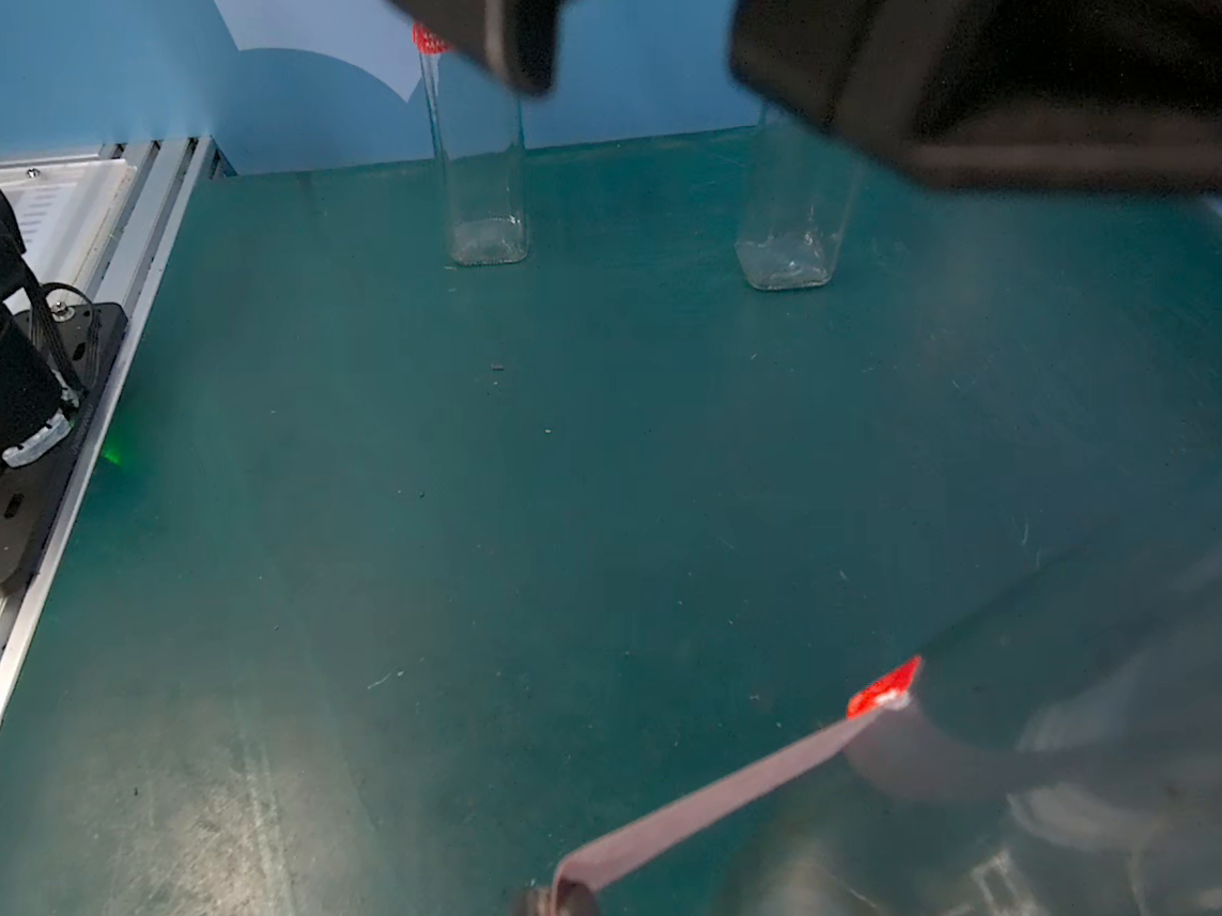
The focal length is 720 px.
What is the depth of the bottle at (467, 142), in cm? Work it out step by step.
True size ≈ 5.3 cm
Endpoints: (434, 148), (522, 133)
Size in the image = √((522 − 434)² + (148 − 133)²) = 89 px
Distance = focal length × true size ÷ size in the image = 720 × 5.3 ÷ 89 = 42.9 cm
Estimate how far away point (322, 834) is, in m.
0.281
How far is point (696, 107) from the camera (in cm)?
58.1
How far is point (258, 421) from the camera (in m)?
0.415
